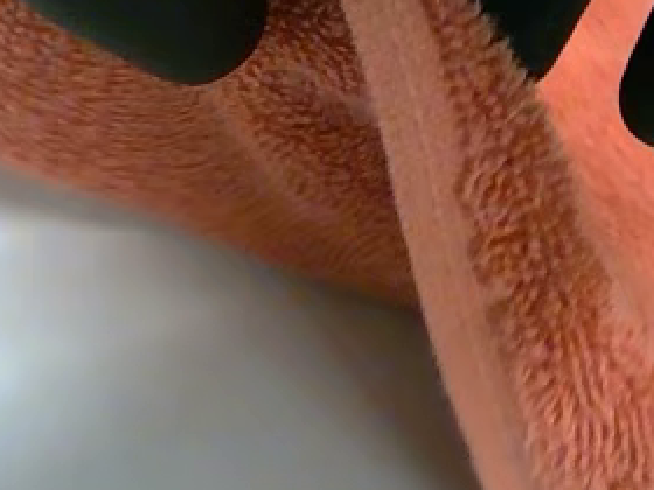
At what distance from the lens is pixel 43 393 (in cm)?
14.8

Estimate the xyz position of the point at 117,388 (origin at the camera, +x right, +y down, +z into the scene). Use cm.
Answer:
(-3.3, 2.2, 15.3)

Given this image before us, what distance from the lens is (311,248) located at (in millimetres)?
168

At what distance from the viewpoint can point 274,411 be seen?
16.1 centimetres

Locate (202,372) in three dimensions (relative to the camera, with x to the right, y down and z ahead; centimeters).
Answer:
(-2.1, 2.1, 16.0)

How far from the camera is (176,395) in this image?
156 millimetres

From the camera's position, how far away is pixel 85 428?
14.8cm

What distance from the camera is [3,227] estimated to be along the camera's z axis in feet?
0.526

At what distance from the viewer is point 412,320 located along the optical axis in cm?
18.2

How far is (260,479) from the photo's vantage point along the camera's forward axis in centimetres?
15.4

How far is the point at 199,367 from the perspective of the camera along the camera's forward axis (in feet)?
0.526
